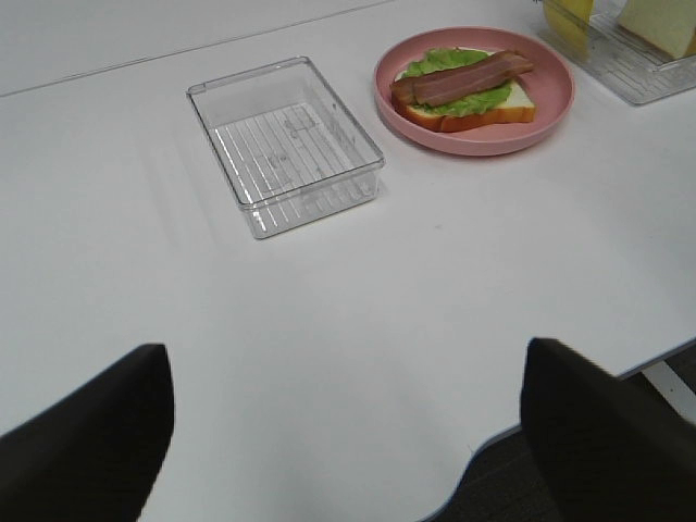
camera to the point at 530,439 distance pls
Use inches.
It's 5 in away.
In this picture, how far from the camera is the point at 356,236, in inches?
It's 19 in away.
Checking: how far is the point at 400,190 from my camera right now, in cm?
Depth: 51 cm.
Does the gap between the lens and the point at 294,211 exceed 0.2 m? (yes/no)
Yes.
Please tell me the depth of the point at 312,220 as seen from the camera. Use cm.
Estimated at 48 cm.
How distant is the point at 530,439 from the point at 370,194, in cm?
Approximately 39 cm.
